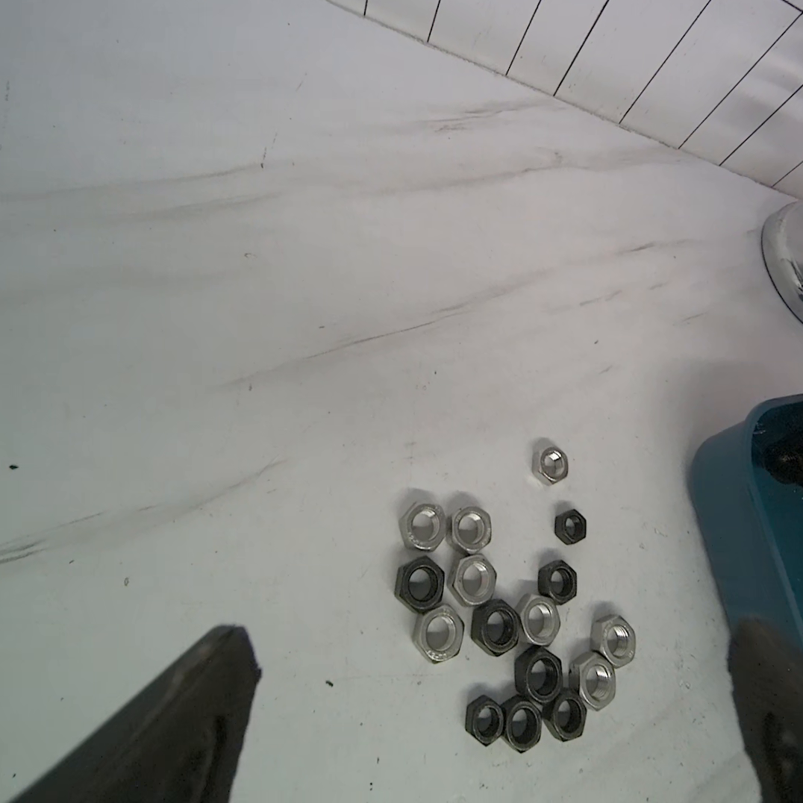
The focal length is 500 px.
distance left right from fingers to the black nut at (419,568)?
=> left 1.1 inches
State whether the shiny hexagonal nut at (613,636) appears left or right of the gripper.
=> right
Along the gripper's pointing direction, would the black nut at (419,568) lie beyond a 8.6 inches advance? Reply YES or NO.
=> NO
How much does the wrist need to advance for the fingertips to be even with the shiny hexagonal nut at (613,636)?
=> 5.3 inches
